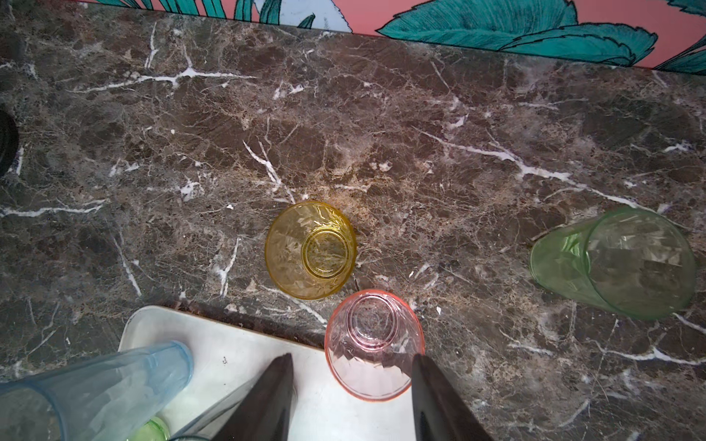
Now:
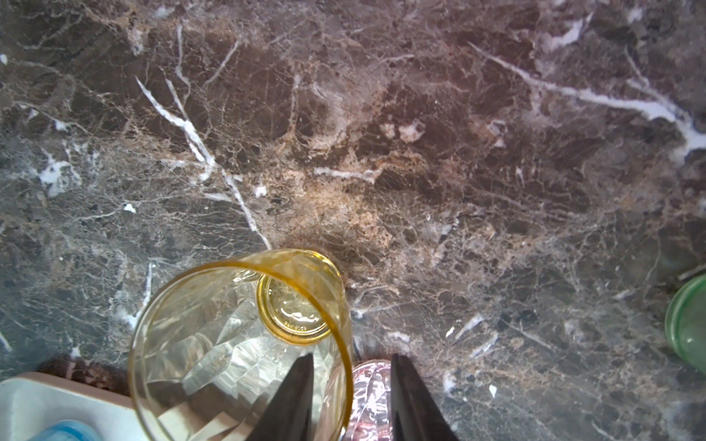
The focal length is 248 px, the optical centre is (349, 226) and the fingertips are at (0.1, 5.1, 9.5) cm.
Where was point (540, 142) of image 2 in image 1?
[450, 171]
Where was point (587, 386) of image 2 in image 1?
[492, 305]
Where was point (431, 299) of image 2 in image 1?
[399, 255]
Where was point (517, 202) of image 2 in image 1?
[442, 200]
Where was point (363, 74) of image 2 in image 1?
[360, 139]
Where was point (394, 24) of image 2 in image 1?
[375, 117]
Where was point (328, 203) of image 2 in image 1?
[342, 202]
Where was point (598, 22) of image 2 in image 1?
[471, 117]
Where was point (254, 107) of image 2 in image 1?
[304, 155]
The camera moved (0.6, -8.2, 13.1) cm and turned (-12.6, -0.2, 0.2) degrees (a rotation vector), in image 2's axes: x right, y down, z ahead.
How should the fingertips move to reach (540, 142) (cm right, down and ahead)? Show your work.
Match in image 1: (450, 171)
Lens distortion: small
Without the rotation = (450, 171) rotated by (12.6, 0.2, -0.2) degrees = (459, 109)
Disparity in x = 459 - 540 = -81 px
Pixels from centre = 459 - 349 = 110 px
Depth = (focal length * move right - pixels from centre * move ahead) / disparity = (248 * 0.6 - 110 * 13.1) / (-81) = (148.8 - 1441) / (-81) = -1292.2 / (-81) = 16.0 cm
Right of the camera: about 12.4 cm
Down from the camera: about -5.1 cm
Offset = (right, down, depth) - fingertips = (12.4, -5.1, 16.0) - (0.1, 5.1, 9.5) = (12.3, -10.2, 6.5) cm
Between the fingers? no
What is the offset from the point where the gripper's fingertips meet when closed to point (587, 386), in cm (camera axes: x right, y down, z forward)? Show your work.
Match in image 1: (492, 305)
Lens distortion: small
Without the rotation = (492, 305) rotated by (12.6, 0.2, -0.2) degrees = (487, 248)
Disparity in y = 248 - 386 = -138 px
Pixels from centre = 248 - 226 = 22 px
Depth = (focal length * move down - pixels from centre * move ahead) / disparity = (248 * (-8.2) - 22 * 13.1) / (-138) = (-2033.6 - 288.2) / (-138) = -2321.8 / (-138) = 16.8 cm
Right of the camera: about 16.2 cm
Down from the camera: about 10.1 cm
Offset = (right, down, depth) - fingertips = (16.2, 10.1, 16.8) - (0.1, 5.1, 9.5) = (16.1, 5.0, 7.3) cm
Between the fingers? no
